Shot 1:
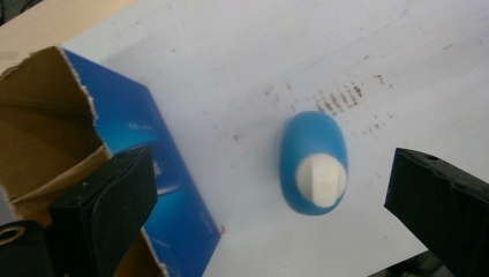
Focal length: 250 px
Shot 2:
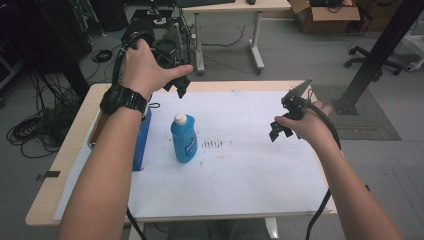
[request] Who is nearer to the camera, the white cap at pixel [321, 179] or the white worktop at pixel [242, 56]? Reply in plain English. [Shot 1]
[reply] Of the white worktop at pixel [242, 56] and the white cap at pixel [321, 179], the one nearer the lens is the white cap.
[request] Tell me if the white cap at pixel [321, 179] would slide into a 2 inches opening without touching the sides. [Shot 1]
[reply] Yes
